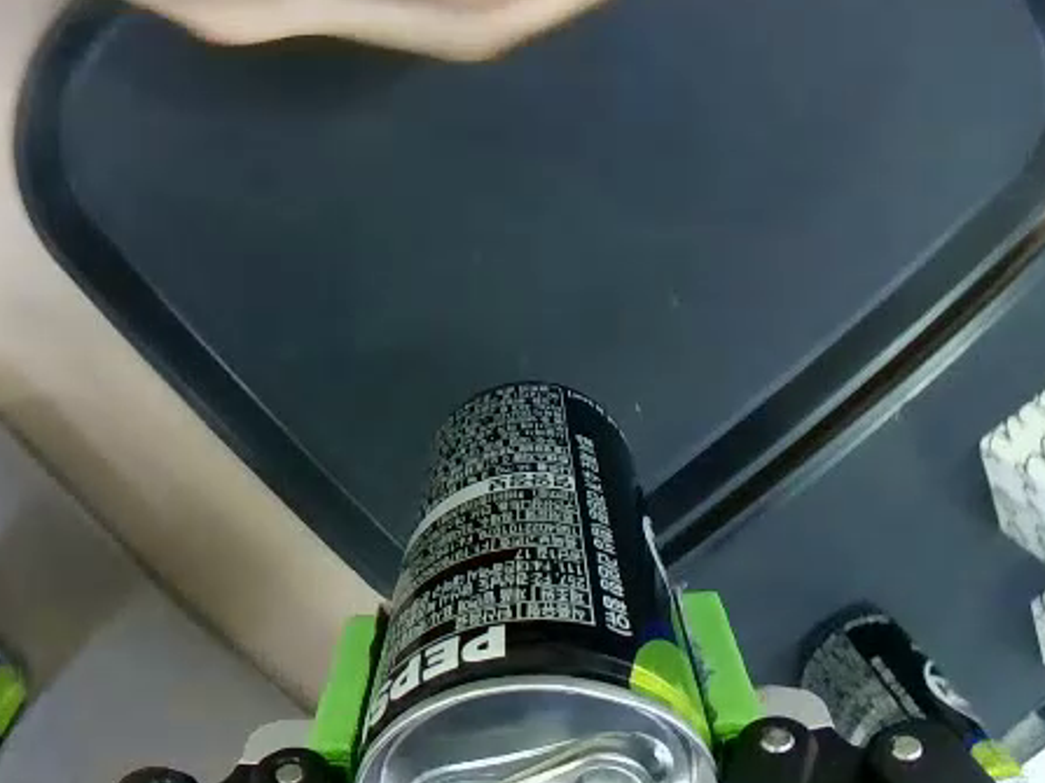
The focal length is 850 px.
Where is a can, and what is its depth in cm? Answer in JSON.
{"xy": [538, 781], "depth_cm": 10.5}
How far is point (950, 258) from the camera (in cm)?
27.8
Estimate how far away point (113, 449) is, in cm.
27.4
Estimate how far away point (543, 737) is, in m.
0.103
